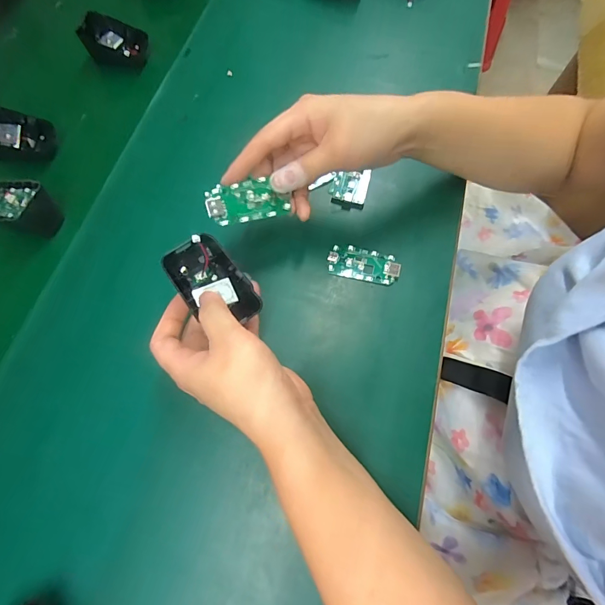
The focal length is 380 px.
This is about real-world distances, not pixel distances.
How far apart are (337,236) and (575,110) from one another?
0.218 metres

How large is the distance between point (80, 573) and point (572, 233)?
65.0 cm

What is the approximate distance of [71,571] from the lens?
0.253 metres

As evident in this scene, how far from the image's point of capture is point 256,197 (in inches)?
11.51

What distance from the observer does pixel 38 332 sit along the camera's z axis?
31.6cm

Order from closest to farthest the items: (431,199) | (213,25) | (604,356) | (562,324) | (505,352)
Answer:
(604,356), (562,324), (505,352), (431,199), (213,25)

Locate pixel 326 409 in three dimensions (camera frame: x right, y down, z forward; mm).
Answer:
(19, 82, 289)

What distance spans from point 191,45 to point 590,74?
0.487 m

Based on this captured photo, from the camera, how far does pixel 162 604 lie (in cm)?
24.8

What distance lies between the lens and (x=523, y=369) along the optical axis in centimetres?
22.4

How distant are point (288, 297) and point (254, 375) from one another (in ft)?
0.426

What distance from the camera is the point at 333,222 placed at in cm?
36.5

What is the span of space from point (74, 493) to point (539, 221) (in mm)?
606

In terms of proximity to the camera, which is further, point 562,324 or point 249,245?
point 249,245

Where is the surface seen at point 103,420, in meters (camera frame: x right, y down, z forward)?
(-0.160, 0.095, 0.301)

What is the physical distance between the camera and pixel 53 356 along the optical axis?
0.312 meters

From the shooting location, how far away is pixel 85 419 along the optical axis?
29.9 centimetres

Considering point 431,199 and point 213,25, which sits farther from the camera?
point 213,25

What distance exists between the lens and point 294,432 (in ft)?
0.659

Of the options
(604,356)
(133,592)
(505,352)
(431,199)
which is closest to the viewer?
(604,356)

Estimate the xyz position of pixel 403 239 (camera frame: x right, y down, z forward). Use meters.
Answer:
(0.095, -0.059, 0.352)

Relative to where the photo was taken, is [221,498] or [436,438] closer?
[221,498]

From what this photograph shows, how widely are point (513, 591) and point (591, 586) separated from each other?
0.209m
